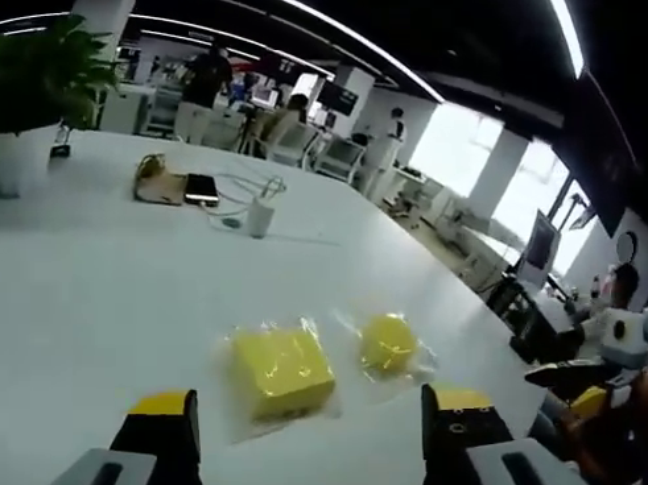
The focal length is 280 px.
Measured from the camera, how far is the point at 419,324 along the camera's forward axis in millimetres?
486

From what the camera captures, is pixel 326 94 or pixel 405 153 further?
pixel 405 153

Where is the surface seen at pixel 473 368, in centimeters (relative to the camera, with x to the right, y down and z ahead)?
(28.2, 22.9, 42.9)

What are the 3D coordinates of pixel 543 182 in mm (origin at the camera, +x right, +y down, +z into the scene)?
(3666, -1070, 3527)

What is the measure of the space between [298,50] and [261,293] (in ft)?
23.163

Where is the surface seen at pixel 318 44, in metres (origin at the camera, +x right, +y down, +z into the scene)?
(-0.060, -4.570, 5.228)

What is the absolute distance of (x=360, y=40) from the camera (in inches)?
148.42

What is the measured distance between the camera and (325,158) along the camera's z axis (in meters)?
3.245

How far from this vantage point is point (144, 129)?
2.362 metres

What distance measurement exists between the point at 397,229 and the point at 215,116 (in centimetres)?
252.1

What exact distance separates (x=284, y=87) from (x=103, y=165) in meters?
3.383

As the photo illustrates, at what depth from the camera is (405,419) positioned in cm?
27.8

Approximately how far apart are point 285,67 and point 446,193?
11.708 ft

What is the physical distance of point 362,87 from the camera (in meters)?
6.257

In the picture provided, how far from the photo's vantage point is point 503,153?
4.112 m

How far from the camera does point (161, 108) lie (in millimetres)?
2340

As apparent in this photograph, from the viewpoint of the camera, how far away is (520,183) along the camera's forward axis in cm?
385.1

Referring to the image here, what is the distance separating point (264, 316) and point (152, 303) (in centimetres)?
14.3

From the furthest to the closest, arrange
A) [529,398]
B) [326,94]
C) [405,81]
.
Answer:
1. [405,81]
2. [326,94]
3. [529,398]

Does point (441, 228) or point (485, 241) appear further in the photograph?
point (441, 228)

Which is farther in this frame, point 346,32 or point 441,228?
point 441,228

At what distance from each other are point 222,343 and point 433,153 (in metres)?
5.869

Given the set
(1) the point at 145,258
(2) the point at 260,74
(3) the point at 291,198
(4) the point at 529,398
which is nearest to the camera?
(1) the point at 145,258
